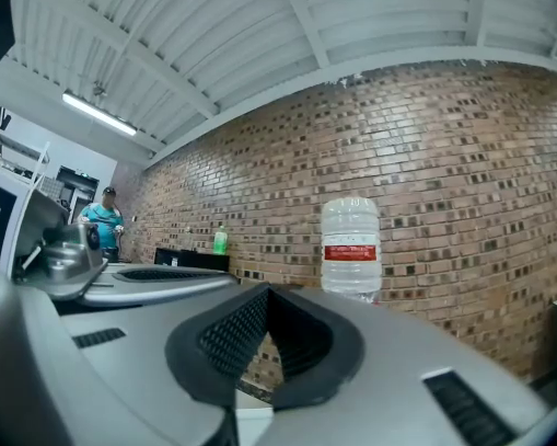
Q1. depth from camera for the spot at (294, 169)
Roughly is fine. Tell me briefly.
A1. Seen from the camera, the spot at (294, 169) lies at a depth of 108 centimetres.

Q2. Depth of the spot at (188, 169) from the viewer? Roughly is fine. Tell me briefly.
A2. The spot at (188, 169) sits 171 centimetres from the camera.

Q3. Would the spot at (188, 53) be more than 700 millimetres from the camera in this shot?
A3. Yes

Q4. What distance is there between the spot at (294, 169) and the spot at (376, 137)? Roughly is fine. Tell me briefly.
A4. The straight-line distance between the spot at (294, 169) and the spot at (376, 137) is 57 centimetres.

